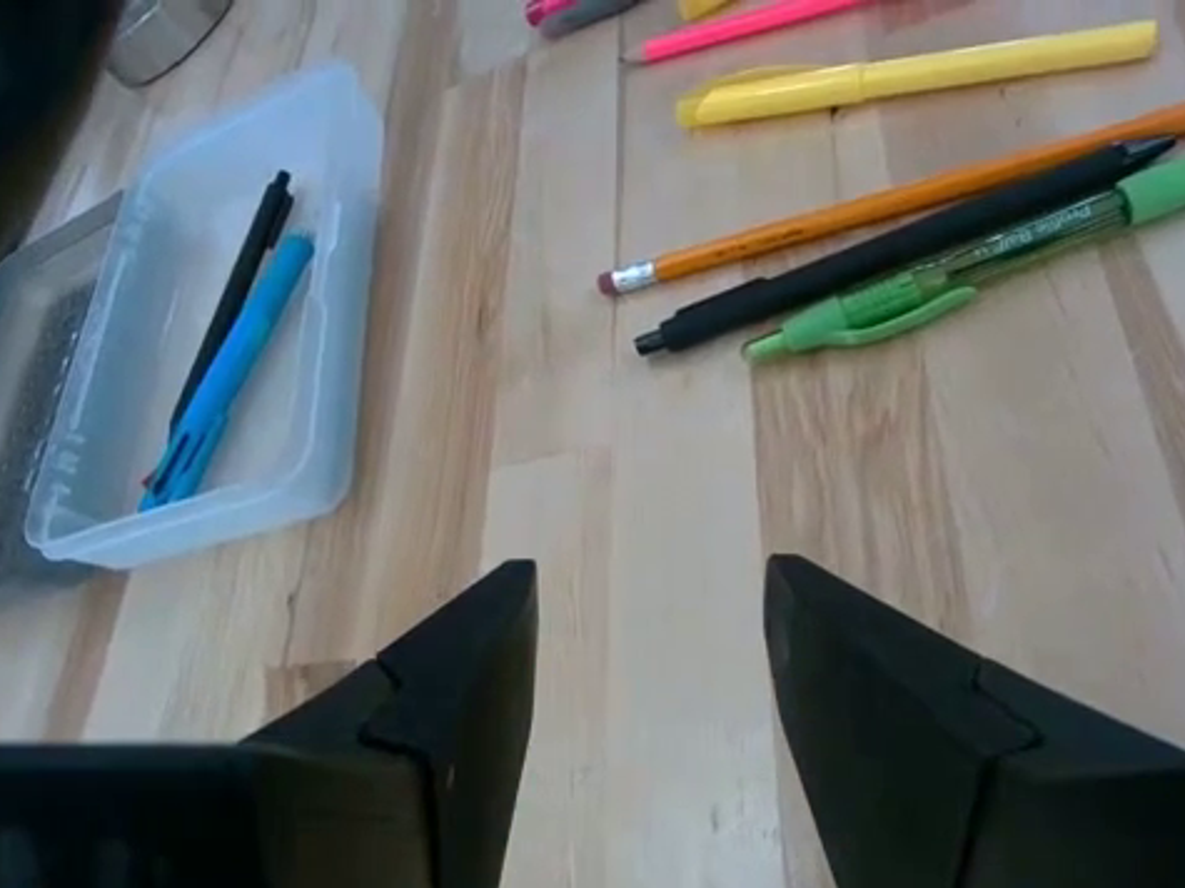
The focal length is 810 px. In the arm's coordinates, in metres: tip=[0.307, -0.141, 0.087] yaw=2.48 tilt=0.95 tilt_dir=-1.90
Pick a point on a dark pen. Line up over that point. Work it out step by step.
Dark pen: at (876, 258)
Spot straight below the gripper: (805, 735)
Gap right in the image ≈ 0.039 m
Gap up in the image ≈ 0.122 m
Image right, in the arm's axes = (cos(yaw), sin(yaw)) = (cos(2.48), sin(2.48)) = (-0.789, 0.614)
Image up, in the arm's axes = (-sin(yaw), cos(yaw)) = (-0.614, -0.789)
Move = gap right × image right + gap up × image up = 0.039 × (-0.789, 0.614) + 0.122 × (-0.614, -0.789) = (-0.106, -0.072) m
Target = tip + move = (0.307, -0.141) + (-0.106, -0.072) = (0.201, -0.213) m
Distance to move = √((-0.106)² + (-0.072)²) = 0.128 m
Lined up before the move (within 0.02 m)? 0.128 ≥ 0.02, so no
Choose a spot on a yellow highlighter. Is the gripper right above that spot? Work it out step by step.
Yellow highlighter: at (914, 78)
Spot straight below the gripper: (805, 735)
Gap right in the image ≈ 0.063 m
Gap up in the image ≈ 0.182 m
Image right, in the arm's axes = (cos(yaw), sin(yaw)) = (cos(2.48), sin(2.48)) = (-0.789, 0.614)
Image up, in the arm's axes = (-sin(yaw), cos(yaw)) = (-0.614, -0.789)
Move = gap right × image right + gap up × image up = 0.063 × (-0.789, 0.614) + 0.182 × (-0.614, -0.789) = (-0.161, -0.105) m
Target = tip + move = (0.307, -0.141) + (-0.161, -0.105) = (0.146, -0.246) m
Distance to move = √((-0.161)² + (-0.105)²) = 0.192 m
Lined up (within 0.02 m)? 0.192 ≥ 0.02, so no
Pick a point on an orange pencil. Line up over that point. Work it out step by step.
Orange pencil: at (951, 180)
Spot straight below the gripper: (805, 735)
Gap right in the image ≈ 0.064 m
Gap up in the image ≈ 0.140 m
Image right, in the arm's axes = (cos(yaw), sin(yaw)) = (cos(2.48), sin(2.48)) = (-0.789, 0.614)
Image up, in the arm's axes = (-sin(yaw), cos(yaw)) = (-0.614, -0.789)
Move = gap right × image right + gap up × image up = 0.064 × (-0.789, 0.614) + 0.140 × (-0.614, -0.789) = (-0.136, -0.071) m
Target = tip + move = (0.307, -0.141) + (-0.136, -0.071) = (0.171, -0.212) m
Distance to move = √((-0.136)² + (-0.071)²) = 0.153 m
Lined up before the move (within 0.02 m)? 0.153 ≥ 0.02, so no
